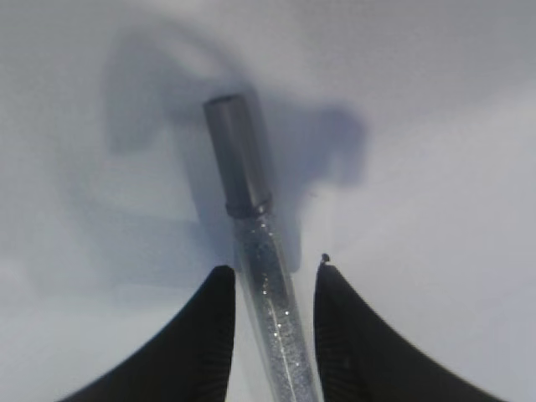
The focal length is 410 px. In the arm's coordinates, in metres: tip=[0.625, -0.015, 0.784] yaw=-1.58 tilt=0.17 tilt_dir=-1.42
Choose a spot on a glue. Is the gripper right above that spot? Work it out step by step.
Glue: at (260, 276)
Spot straight below the gripper: (271, 278)
Offset right in the image ≈ -0.003 m
Offset up in the image ≈ 0.001 m
Image right, in the arm's axes = (cos(yaw), sin(yaw)) = (cos(-1.58), sin(-1.58)) = (-0.009, -1.000)
Image up, in the arm's axes = (-sin(yaw), cos(yaw)) = (1.000, -0.009)
Move = offset right * image right + offset up * image up = -0.003 * (-0.009, -1.000) + 0.001 * (1.000, -0.009) = (0.001, 0.003) m
New position = tip + move = (0.625, -0.015) + (0.001, 0.003) = (0.626, -0.012) m
Length of the move = sqrt(0.001^2 + 0.003^2) = 0.003 m
Lined up (within 0.02 m)? 0.003 < 0.02, so yes
